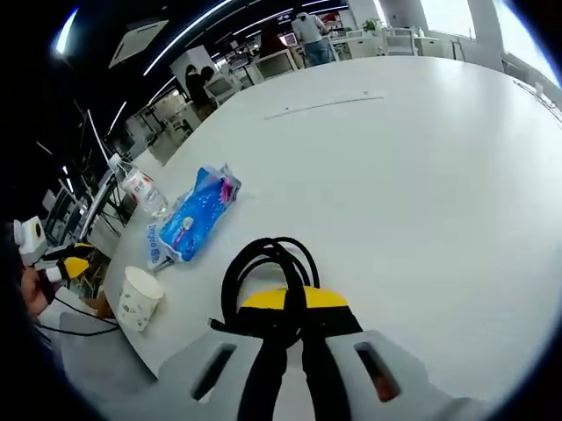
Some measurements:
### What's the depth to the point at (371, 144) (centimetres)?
23.1 cm

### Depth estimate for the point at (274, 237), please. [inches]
7.7 in

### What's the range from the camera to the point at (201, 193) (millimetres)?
252 mm

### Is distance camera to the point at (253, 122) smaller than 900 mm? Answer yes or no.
Yes

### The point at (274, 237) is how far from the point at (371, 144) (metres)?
0.180 m

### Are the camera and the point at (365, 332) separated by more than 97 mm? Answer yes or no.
No

